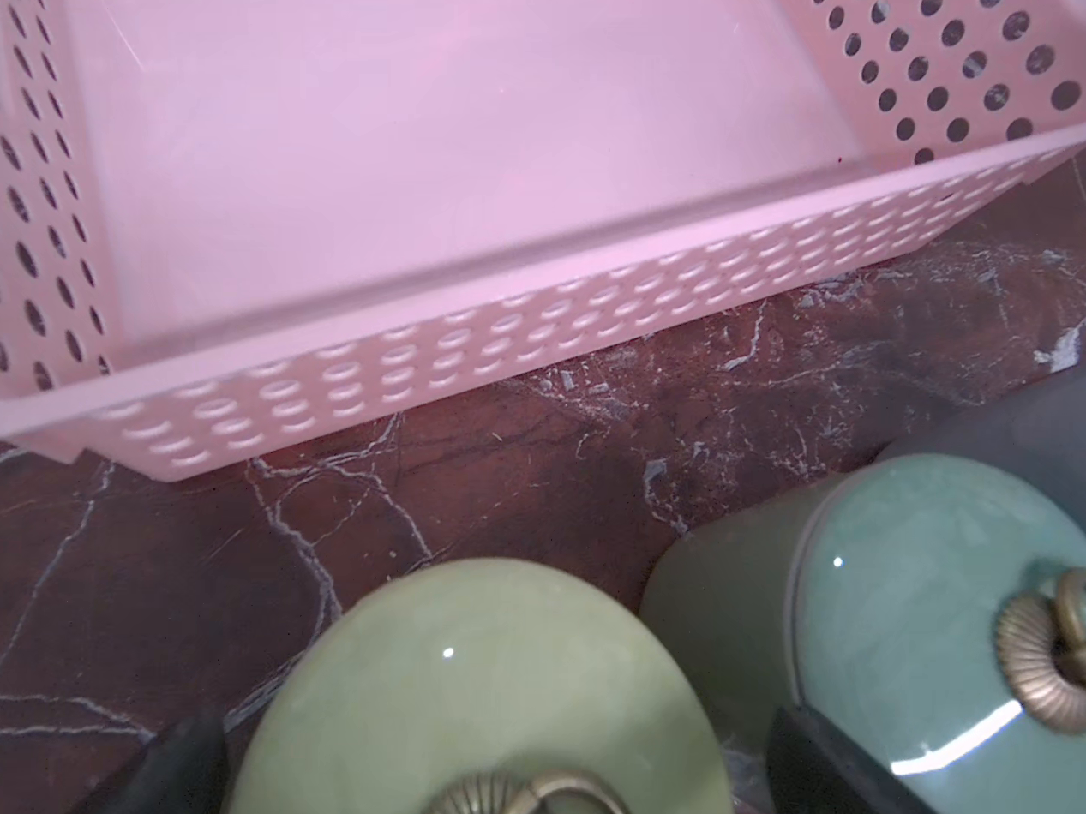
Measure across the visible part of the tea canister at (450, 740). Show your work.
Actual span ≈ 7.1 cm
Opposite edges: (252, 740), (717, 740)
Span in the image = 717 − 252 = 465 px
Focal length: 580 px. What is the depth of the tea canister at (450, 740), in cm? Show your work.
Distance = focal length × actual span ÷ span in the image = 580 × 7.1 ÷ 465 = 8.9 cm
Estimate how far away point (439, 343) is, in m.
0.146
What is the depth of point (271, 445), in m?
0.175
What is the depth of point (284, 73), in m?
0.227
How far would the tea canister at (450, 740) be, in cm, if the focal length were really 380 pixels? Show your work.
Distance = focal length × actual span ÷ span in the image = 380 × 7.1 ÷ 465 = 5.8 cm
